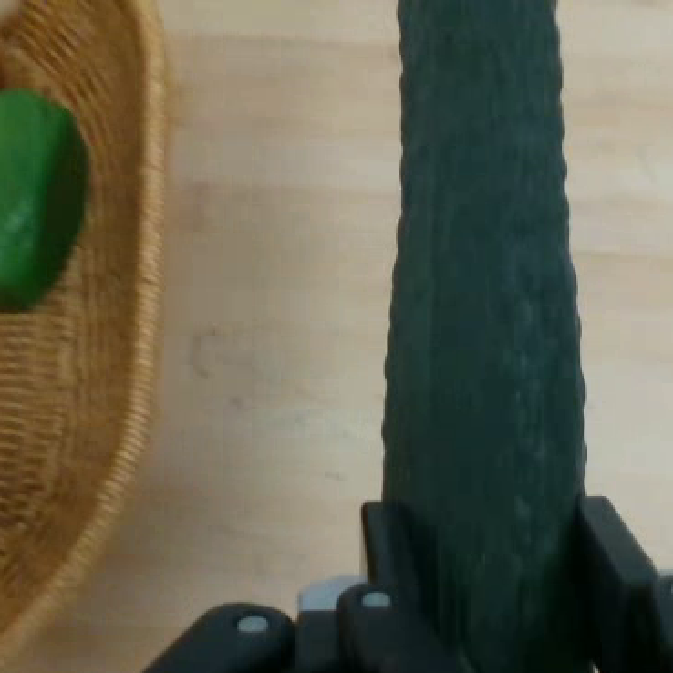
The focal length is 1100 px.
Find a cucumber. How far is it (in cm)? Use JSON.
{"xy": [486, 387], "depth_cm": 18.6}
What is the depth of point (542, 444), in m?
0.18
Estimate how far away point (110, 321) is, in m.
0.45
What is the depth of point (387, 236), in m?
0.47
